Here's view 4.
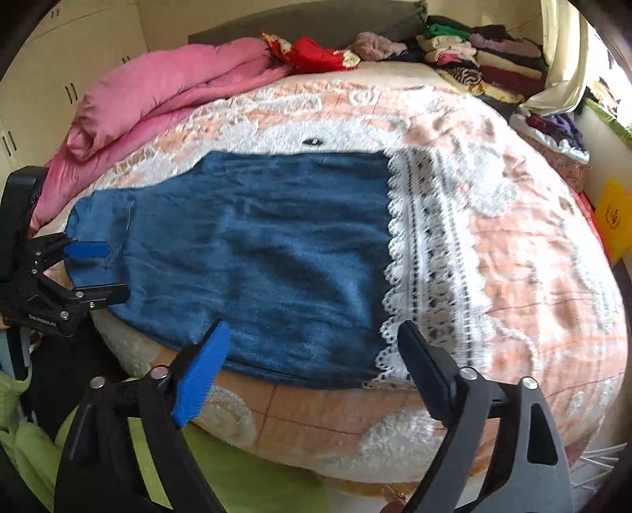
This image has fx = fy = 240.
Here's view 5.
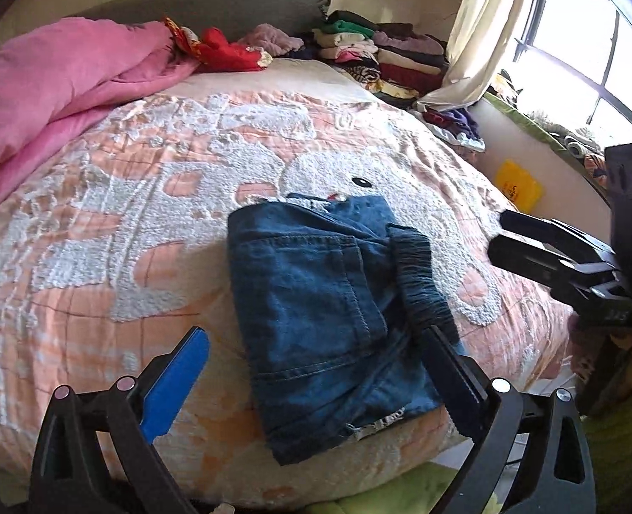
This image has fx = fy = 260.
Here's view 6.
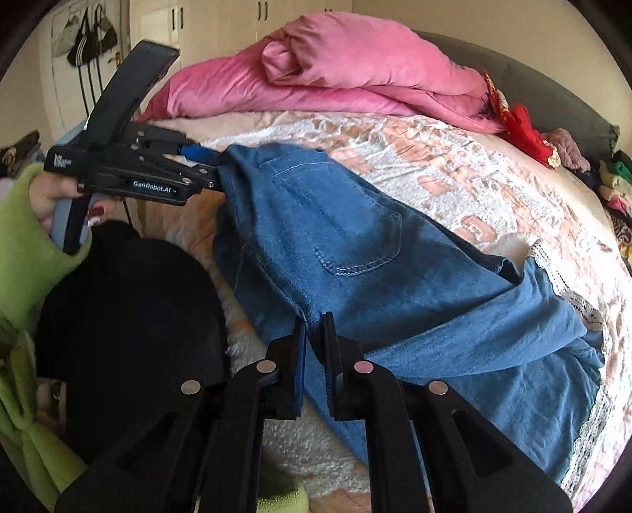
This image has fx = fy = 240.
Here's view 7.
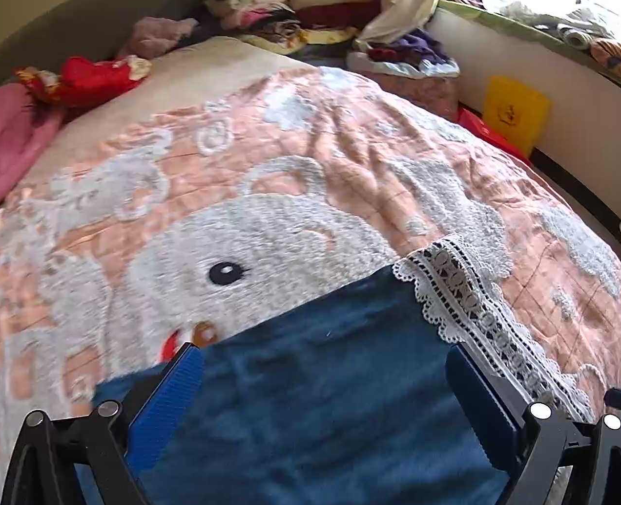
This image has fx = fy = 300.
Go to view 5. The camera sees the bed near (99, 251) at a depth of 195mm.
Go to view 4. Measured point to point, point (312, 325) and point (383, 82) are 821mm apart.
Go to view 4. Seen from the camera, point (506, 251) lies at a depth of 158mm.
